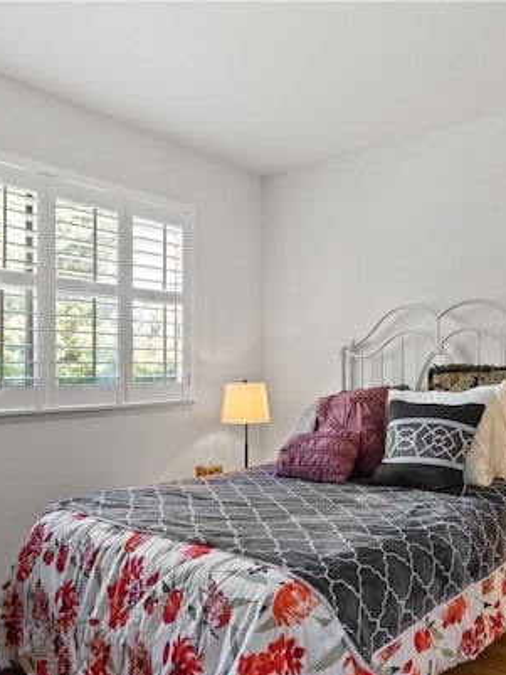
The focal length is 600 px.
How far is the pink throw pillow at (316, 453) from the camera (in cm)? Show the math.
Edge pixels: (278, 454), (357, 458)
Physical size ≈ 37.2 cm
Size in the image = √((357 - 278)² + (458 - 454)²) = 79 px
Distance = focal length × physical size / size in the image = 600 × 37.2 / 79 = 282.5 cm
